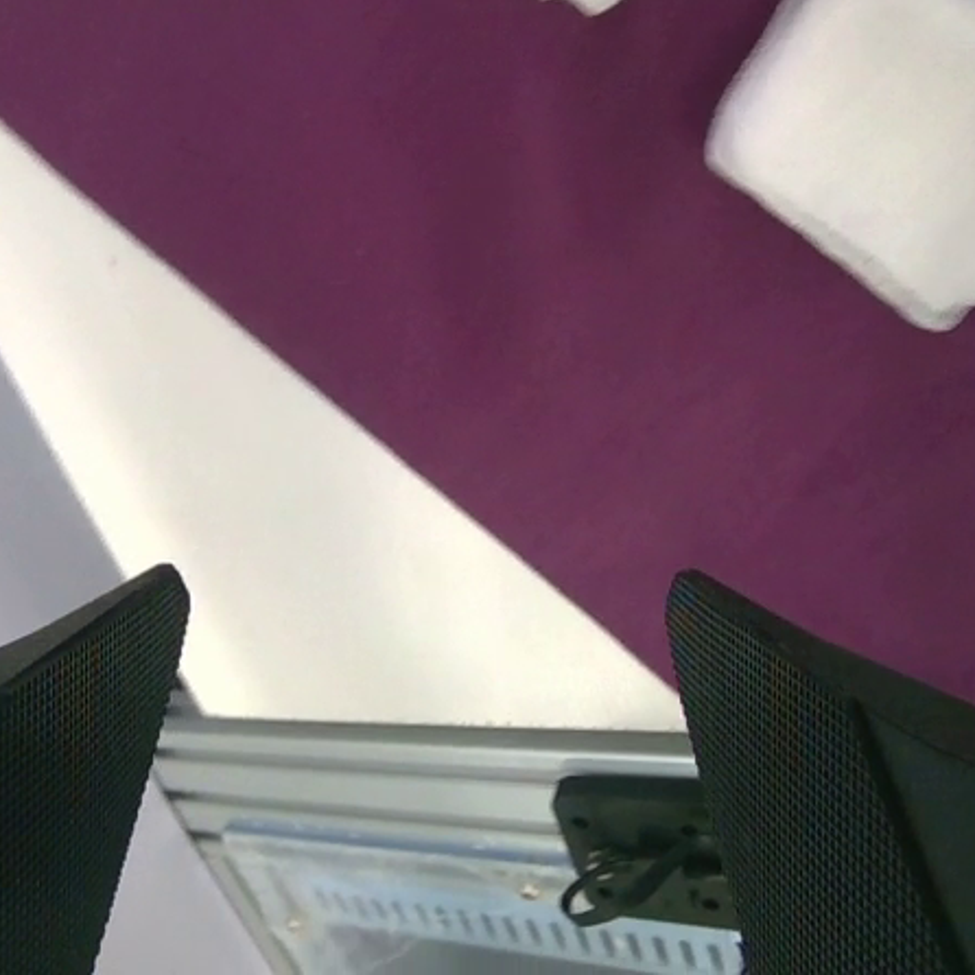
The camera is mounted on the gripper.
how much further does the gripper need to advance to be level with the purple cloth seen at [433, 178]
(Unit: cm) Return JSON. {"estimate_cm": 11.5}
Quick one: lateral offset from the jaws to the purple cloth seen at [433, 178] (cm)? Return JSON. Use signs: + is left. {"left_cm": -0.1}
